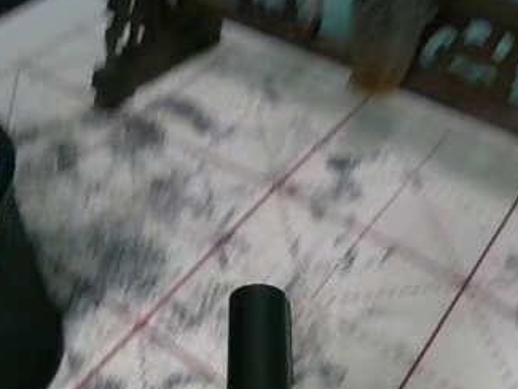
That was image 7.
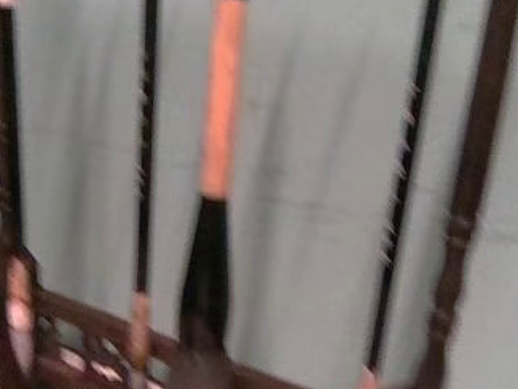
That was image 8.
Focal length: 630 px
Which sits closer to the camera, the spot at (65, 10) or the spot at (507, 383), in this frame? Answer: The spot at (507, 383)
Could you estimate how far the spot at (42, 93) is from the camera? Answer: 500 millimetres
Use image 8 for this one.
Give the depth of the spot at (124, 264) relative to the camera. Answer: 500 millimetres
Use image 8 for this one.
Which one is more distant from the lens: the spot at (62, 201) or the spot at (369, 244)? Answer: The spot at (62, 201)
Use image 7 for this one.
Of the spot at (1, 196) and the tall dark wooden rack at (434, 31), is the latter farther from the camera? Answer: Yes
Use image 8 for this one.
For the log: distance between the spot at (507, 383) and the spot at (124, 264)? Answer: 292 millimetres
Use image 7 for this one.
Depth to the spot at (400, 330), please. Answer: 241 millimetres
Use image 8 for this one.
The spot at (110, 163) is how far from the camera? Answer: 485 millimetres
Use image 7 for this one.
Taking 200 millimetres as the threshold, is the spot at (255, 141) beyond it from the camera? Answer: Yes
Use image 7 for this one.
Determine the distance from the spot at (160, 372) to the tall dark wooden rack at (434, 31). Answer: 179 millimetres
